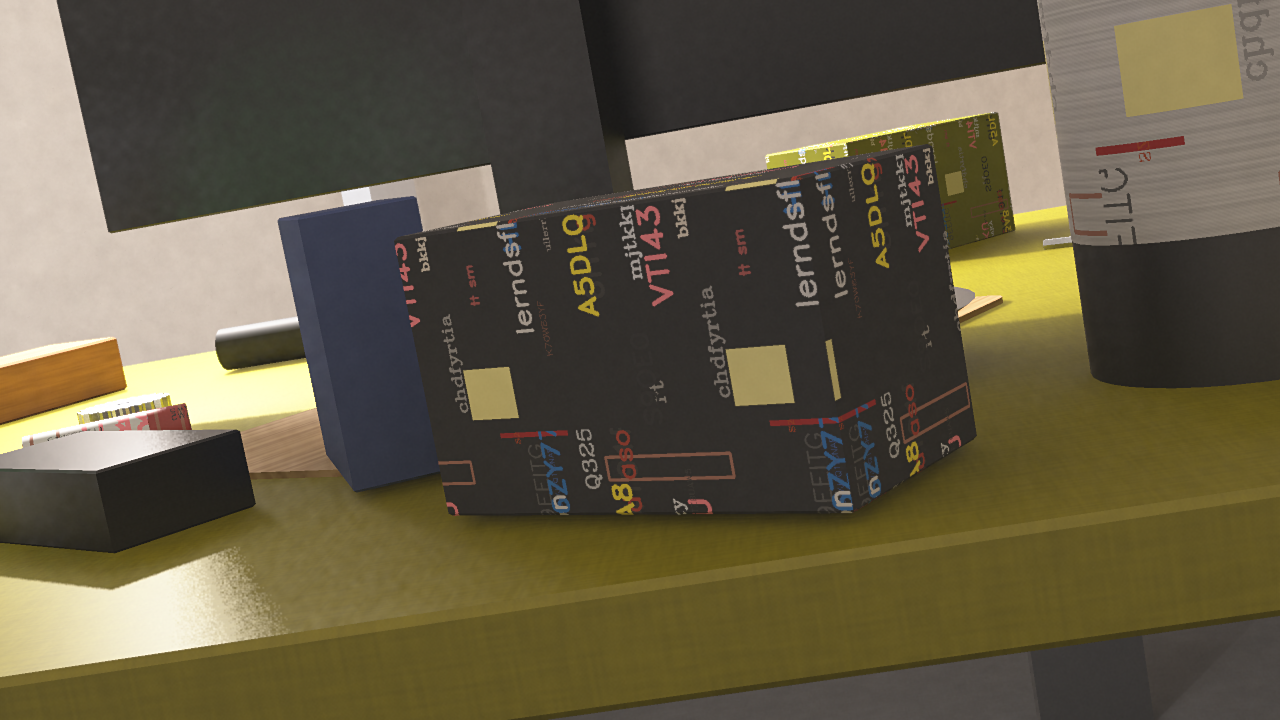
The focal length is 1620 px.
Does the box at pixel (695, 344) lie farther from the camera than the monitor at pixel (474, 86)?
nope
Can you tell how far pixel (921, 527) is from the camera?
34.6 centimeters
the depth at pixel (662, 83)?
71.1 centimeters
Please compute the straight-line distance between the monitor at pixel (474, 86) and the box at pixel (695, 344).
39.8 centimeters
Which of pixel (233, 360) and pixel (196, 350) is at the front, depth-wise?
pixel (233, 360)
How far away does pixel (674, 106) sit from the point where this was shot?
71.1 centimeters
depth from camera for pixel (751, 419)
36.8 centimeters
